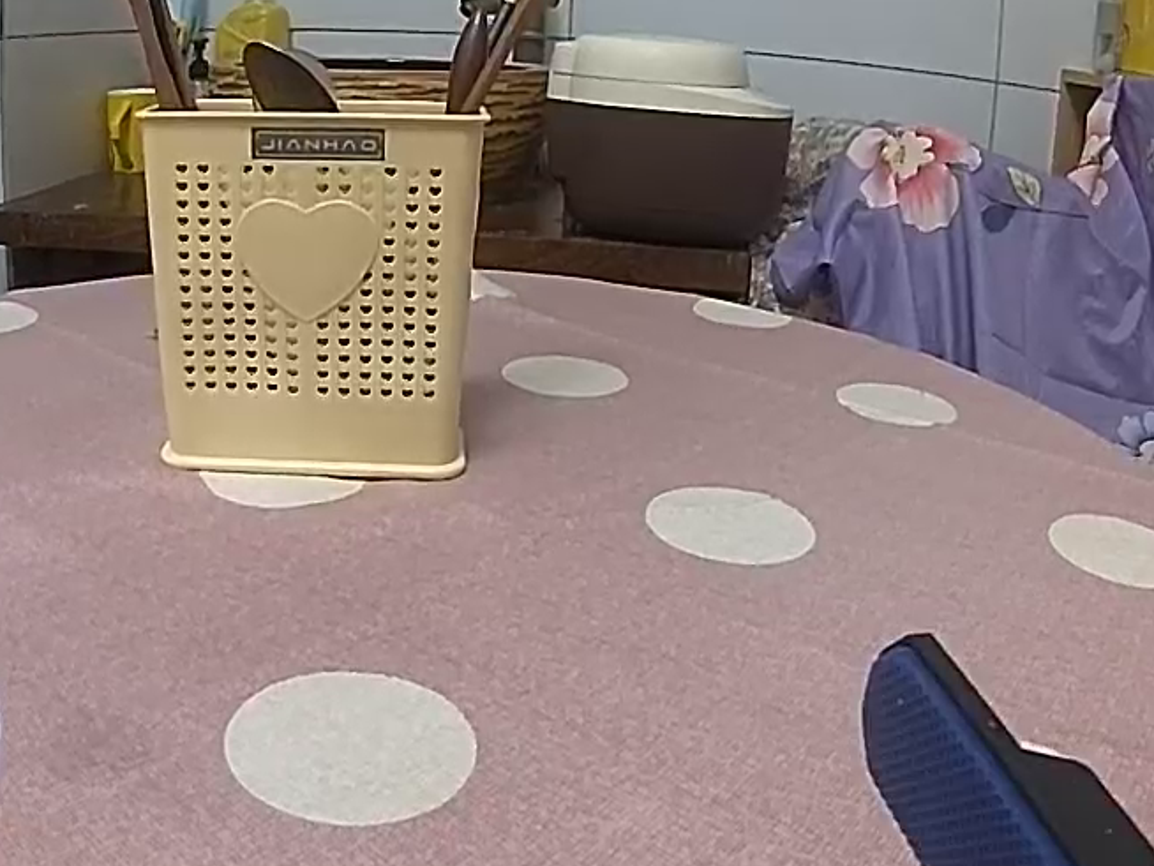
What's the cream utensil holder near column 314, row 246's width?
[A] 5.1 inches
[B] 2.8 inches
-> [A]
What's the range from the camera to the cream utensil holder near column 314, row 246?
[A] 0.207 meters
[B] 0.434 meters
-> [B]
